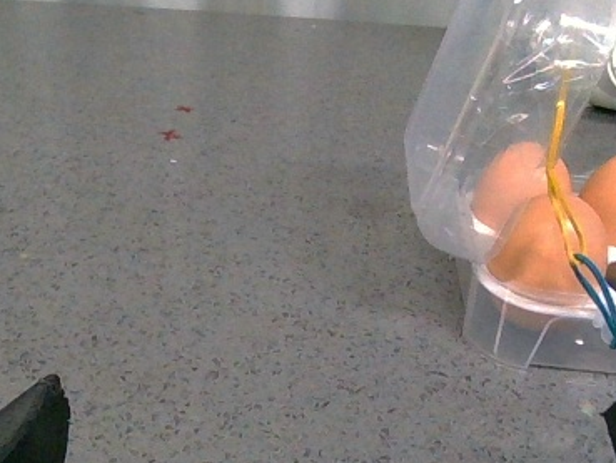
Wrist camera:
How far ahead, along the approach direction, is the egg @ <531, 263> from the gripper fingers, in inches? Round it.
Roughly 5 inches.
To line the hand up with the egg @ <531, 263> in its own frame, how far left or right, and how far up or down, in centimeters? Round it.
Move 8 centimeters to the right and 5 centimeters down.
